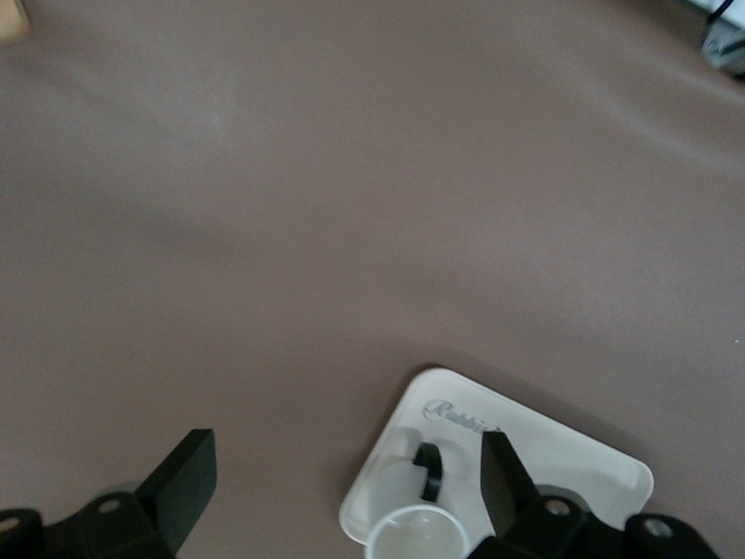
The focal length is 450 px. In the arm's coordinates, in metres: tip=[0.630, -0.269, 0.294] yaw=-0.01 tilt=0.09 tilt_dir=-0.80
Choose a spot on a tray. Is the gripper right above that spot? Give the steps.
Tray: pixel (582, 460)
Spot straight below the gripper: (348, 302)
Offset right in the image ≈ 0.256 m
Offset up in the image ≈ -0.189 m
Image right, in the arm's axes = (cos(yaw), sin(yaw)) = (cos(-0.01), sin(-0.01)) = (1.000, -0.010)
Image up, in the arm's axes = (-sin(yaw), cos(yaw)) = (0.010, 1.000)
Move = offset right × image right + offset up × image up = 0.256 × (1.000, -0.010) + (-0.189) × (0.010, 1.000) = (0.254, -0.192) m
Goal = tip + move = (0.630, -0.269) + (0.254, -0.192) = (0.884, -0.461) m
Distance to move = √(0.254² + (-0.192)²) = 0.318 m
Lined up (within 0.02 m)? 0.318 ≥ 0.02, so no
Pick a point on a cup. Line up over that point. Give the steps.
Cup: pixel (418, 537)
Spot straight below the gripper: (348, 302)
Offset right in the image ≈ 0.066 m
Offset up in the image ≈ -0.250 m
Image right, in the arm's axes = (cos(yaw), sin(yaw)) = (cos(-0.01), sin(-0.01)) = (1.000, -0.010)
Image up, in the arm's axes = (-sin(yaw), cos(yaw)) = (0.010, 1.000)
Move = offset right × image right + offset up × image up = 0.066 × (1.000, -0.010) + (-0.250) × (0.010, 1.000) = (0.064, -0.251) m
Goal = tip + move = (0.630, -0.269) + (0.064, -0.251) = (0.694, -0.520) m
Distance to move = √(0.064² + (-0.251)²) = 0.259 m
Lined up before the move (within 0.02 m)? 0.259 ≥ 0.02, so no
